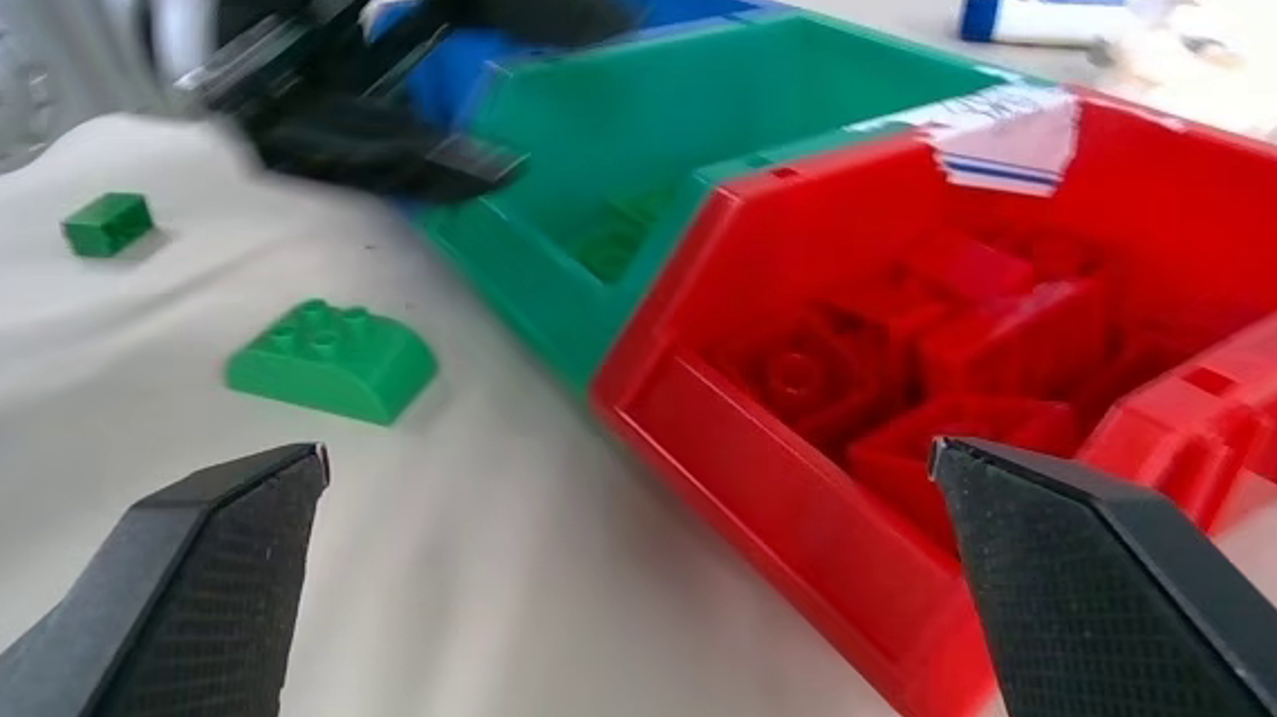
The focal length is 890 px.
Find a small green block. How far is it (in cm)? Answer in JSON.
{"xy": [346, 361], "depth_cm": 27.2}
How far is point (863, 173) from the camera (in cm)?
23.3
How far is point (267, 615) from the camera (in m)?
0.084
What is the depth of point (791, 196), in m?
0.222
